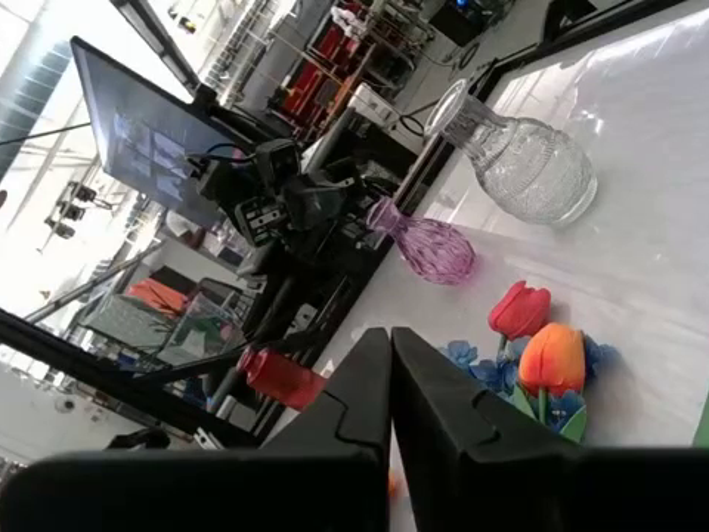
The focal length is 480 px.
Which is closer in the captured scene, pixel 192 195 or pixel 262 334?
pixel 262 334

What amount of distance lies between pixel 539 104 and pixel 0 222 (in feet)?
13.219

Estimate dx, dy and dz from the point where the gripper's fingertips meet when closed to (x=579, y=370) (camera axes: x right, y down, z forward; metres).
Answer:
(0.115, 0.038, 0.153)

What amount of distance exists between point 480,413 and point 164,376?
76.5 cm

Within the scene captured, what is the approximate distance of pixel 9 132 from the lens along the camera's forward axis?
3139mm

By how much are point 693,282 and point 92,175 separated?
13.684ft

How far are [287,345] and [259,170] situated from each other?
11.30 inches

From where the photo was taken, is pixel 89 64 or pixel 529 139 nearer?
pixel 529 139

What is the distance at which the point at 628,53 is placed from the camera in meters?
0.436

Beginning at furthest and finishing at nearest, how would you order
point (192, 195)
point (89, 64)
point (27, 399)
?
point (27, 399) → point (192, 195) → point (89, 64)

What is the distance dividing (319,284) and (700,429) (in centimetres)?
89.2

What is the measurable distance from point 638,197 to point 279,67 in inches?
160.92

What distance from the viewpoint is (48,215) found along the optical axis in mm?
3600

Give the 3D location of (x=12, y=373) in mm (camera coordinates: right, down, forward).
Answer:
(-2236, 701, 3036)

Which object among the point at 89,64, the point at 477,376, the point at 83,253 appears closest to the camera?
the point at 477,376

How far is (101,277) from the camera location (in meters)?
3.744

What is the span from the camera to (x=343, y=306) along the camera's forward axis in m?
0.756

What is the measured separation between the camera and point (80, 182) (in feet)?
12.043

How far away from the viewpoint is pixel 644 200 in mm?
317

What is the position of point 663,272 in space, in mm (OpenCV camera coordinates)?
(174, 4, 272)

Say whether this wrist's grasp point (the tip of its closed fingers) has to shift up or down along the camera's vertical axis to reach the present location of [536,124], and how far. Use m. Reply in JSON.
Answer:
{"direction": "up", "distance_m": 0.124}

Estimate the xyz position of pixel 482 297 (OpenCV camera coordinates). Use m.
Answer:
(0.112, 0.028, 0.423)

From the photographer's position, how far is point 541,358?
0.268 m

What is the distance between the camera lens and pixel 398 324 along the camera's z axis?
54.9 centimetres

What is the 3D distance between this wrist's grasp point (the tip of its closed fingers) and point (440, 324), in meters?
0.361

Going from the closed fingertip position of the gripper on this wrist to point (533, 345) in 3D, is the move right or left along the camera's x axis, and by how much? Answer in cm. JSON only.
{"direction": "right", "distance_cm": 9.6}
